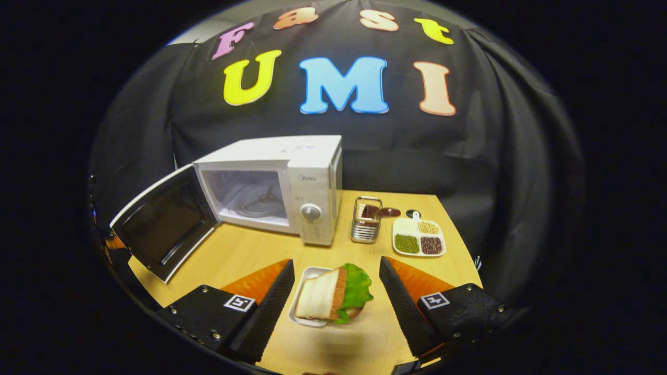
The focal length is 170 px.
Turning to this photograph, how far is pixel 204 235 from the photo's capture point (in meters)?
0.387

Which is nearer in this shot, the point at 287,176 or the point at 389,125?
the point at 287,176

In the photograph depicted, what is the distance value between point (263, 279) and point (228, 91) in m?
0.829

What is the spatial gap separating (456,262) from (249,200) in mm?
668

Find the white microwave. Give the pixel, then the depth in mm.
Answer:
[281,177], 332 mm

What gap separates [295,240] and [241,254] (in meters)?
0.163

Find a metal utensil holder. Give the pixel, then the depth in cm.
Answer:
(366,227), 39.4 cm

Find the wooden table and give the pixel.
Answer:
(245, 255)

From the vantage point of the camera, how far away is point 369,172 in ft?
2.117

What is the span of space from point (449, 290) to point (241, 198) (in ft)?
1.981

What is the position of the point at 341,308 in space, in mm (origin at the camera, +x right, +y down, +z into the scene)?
(9, 179, 171)

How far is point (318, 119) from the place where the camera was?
1.882ft

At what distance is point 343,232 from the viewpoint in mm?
458

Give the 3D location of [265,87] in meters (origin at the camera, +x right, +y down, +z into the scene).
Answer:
(-0.280, -0.470, 0.502)

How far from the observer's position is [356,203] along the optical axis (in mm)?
452

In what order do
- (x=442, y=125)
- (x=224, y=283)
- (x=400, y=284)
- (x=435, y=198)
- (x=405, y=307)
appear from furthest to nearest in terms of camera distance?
(x=435, y=198) → (x=442, y=125) → (x=224, y=283) → (x=400, y=284) → (x=405, y=307)

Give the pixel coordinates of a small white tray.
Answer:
(295, 310)

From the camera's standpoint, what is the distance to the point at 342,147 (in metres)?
0.616

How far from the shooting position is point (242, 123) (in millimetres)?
585

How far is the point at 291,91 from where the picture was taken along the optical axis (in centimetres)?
52.3

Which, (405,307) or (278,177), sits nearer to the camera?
(405,307)
